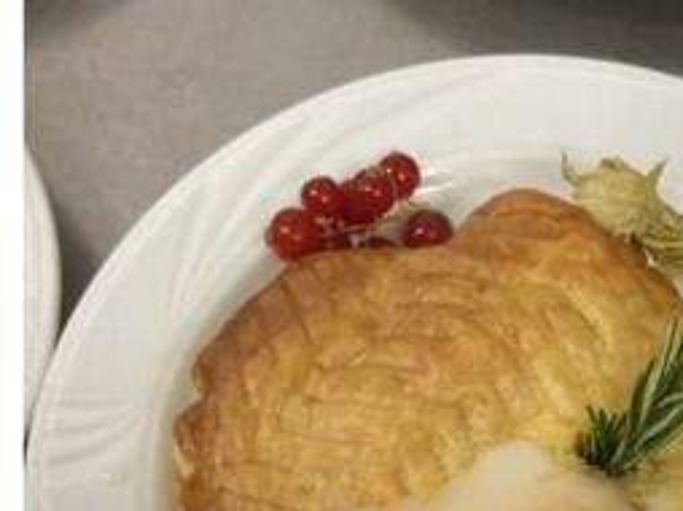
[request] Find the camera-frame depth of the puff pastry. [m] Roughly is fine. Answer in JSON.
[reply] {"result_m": 0.51}
